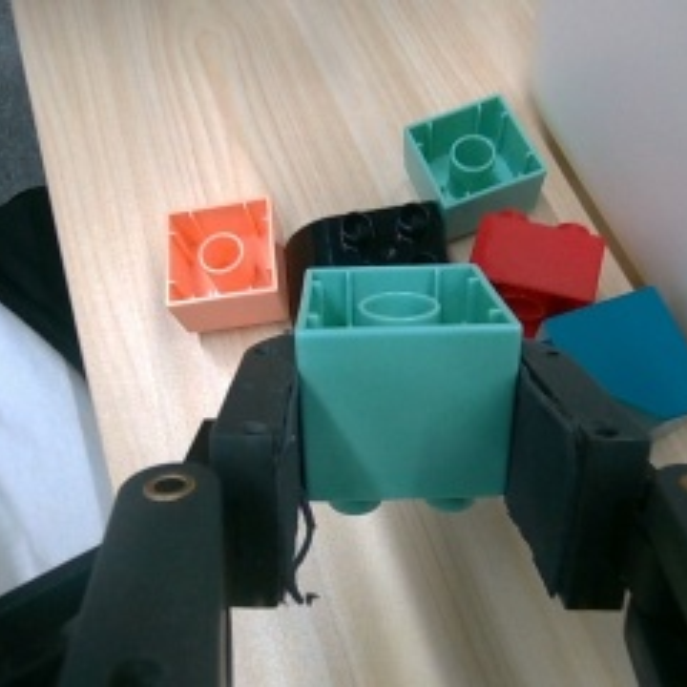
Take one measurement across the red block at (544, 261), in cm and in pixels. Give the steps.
Physical span ≈ 3.1 cm
Opposite edges: (506, 210), (580, 308)
Apparent span = √((580 − 506)² + (308 − 210)²) = 123 px
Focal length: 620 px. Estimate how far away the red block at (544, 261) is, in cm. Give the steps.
Distance = focal length × physical span ÷ apparent span = 620 × 3.1 ÷ 123 = 15.6 cm
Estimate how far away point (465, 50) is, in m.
0.23
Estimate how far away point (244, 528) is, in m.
0.07
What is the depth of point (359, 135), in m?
0.22
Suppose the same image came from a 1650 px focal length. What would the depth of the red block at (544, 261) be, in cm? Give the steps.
Distance = focal length × physical span ÷ apparent span = 1650 × 3.1 ÷ 123 = 41.6 cm
